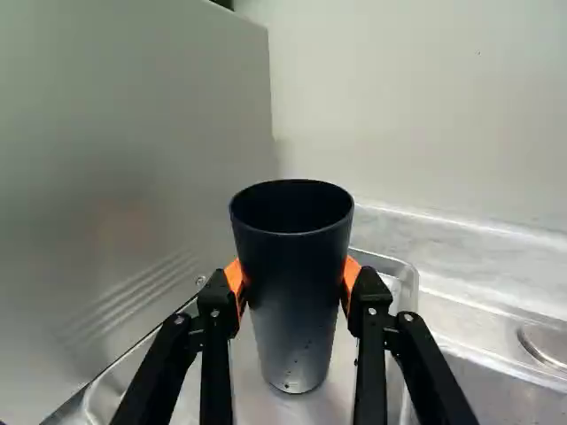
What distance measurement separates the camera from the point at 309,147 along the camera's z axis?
37.6cm

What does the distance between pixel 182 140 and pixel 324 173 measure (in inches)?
9.59

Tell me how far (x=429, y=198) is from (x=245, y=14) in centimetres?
41.3

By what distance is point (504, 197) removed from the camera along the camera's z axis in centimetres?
27.5

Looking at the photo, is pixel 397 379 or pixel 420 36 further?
pixel 420 36

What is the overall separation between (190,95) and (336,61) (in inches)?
8.79

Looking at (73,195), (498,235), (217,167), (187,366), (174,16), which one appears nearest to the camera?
(187,366)

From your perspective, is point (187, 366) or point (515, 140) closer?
point (187, 366)

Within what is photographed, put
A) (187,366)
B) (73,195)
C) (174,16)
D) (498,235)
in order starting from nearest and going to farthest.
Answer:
(187,366)
(73,195)
(174,16)
(498,235)

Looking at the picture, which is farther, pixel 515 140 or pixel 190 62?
pixel 515 140

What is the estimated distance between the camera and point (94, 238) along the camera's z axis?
157 millimetres

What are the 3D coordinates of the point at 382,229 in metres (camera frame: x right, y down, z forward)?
(0.146, 0.015, 0.343)

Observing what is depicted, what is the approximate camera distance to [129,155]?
166mm

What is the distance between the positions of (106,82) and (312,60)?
0.28 meters

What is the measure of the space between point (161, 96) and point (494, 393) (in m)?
0.42

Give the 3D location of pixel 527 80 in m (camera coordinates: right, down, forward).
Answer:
(0.262, -0.156, 0.223)

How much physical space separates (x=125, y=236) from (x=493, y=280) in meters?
0.44

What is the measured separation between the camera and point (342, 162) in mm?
360

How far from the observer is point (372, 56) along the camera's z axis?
0.927 feet

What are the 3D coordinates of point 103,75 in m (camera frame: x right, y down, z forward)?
(-0.129, -0.099, 0.140)

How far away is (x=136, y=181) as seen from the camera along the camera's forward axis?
0.572 feet

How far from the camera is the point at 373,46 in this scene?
27.8cm

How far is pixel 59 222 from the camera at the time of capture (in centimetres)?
13.7
